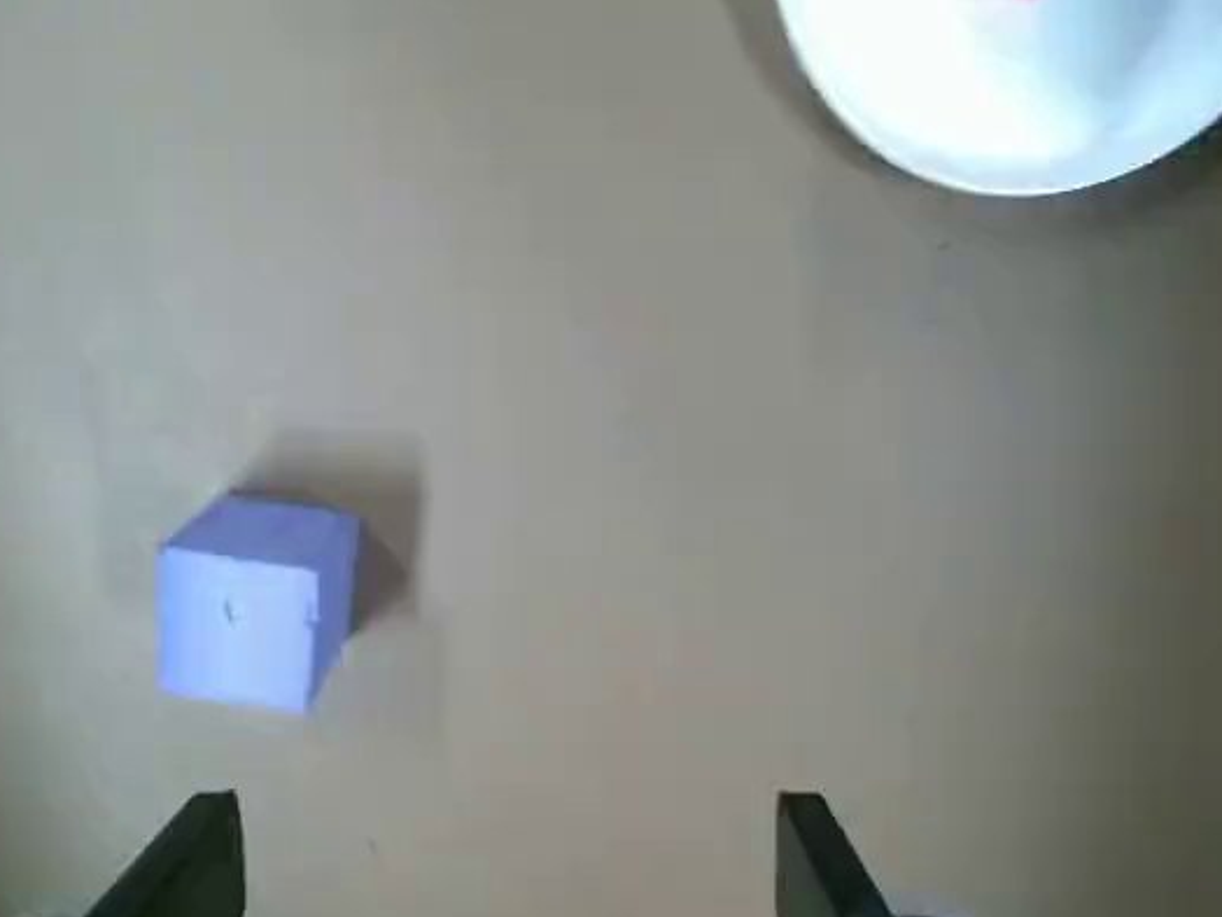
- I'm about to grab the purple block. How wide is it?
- To fit around the purple block, the fingers should spread 2.9 inches.
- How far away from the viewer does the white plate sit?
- The white plate has a depth from the camera of 12.3 inches.
